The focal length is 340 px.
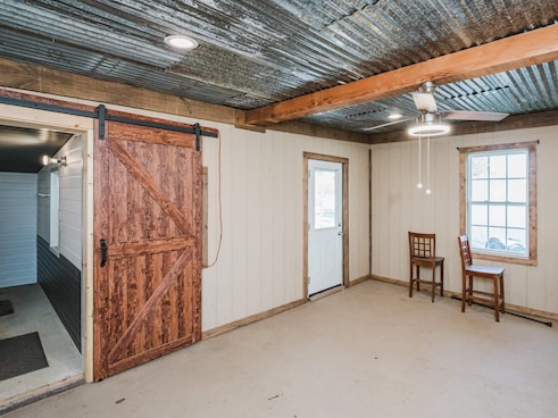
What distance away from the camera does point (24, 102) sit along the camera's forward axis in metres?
2.77

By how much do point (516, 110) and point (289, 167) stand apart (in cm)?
300

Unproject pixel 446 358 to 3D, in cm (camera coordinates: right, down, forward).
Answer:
(163, 146, 316)

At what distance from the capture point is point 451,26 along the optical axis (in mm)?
1961

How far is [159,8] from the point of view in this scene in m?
1.93

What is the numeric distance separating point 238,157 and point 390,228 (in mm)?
3117

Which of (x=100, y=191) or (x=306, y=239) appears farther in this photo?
(x=306, y=239)

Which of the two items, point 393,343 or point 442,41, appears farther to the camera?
point 393,343

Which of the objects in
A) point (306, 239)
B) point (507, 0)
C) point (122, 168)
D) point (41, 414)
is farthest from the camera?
point (306, 239)

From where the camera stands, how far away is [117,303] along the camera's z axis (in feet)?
10.6

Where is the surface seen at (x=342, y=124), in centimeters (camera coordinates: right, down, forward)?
(97, -127, 501)

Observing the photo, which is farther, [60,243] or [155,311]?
[60,243]

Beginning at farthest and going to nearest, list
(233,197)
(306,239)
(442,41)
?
(306,239), (233,197), (442,41)

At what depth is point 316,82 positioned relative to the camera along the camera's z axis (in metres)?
3.04

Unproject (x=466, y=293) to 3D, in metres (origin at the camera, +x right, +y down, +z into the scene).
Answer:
(2.67, 1.20, 4.58)

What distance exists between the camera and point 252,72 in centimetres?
288

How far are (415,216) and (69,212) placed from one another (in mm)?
4852

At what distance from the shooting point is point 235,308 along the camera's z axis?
4144 millimetres

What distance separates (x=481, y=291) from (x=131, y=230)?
456 cm

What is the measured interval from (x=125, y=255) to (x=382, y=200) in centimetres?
425

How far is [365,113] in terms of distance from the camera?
166 inches

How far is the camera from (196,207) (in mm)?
3719

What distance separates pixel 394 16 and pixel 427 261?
12.5ft
